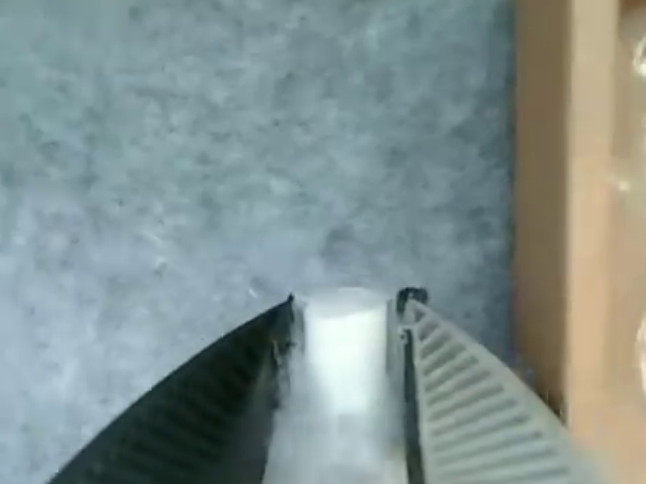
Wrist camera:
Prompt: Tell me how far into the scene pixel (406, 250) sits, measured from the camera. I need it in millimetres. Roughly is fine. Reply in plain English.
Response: Pixel (406, 250) sits about 127 mm away.

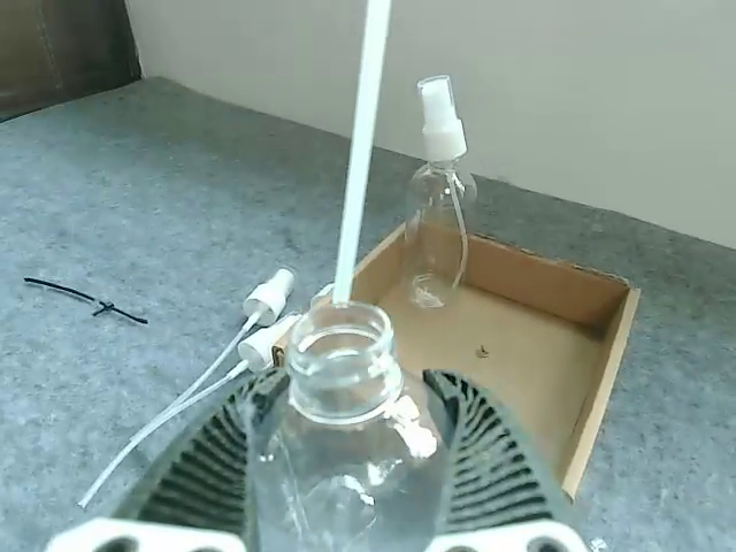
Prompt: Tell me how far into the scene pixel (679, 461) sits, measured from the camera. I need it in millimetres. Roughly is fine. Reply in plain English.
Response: Pixel (679, 461) sits about 263 mm away.

